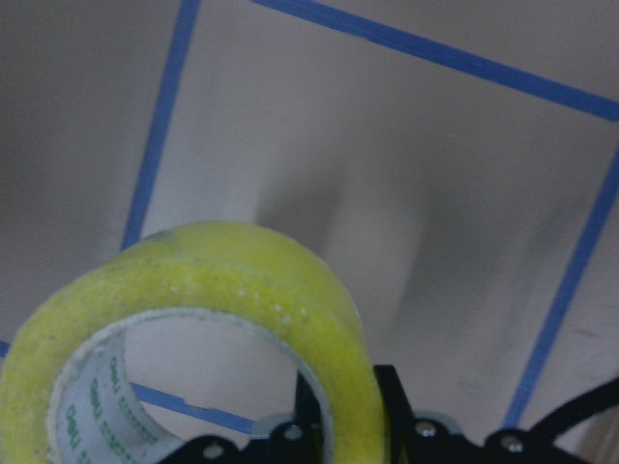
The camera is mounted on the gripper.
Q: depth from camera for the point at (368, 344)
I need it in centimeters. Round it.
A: about 26 cm
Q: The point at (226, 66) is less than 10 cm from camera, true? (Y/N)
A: N
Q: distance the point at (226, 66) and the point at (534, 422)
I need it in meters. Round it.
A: about 0.27 m
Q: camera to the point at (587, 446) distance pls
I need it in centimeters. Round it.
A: about 27 cm
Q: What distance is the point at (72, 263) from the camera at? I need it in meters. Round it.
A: about 0.26 m
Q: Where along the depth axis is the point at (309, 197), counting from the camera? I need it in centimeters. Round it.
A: about 25 cm
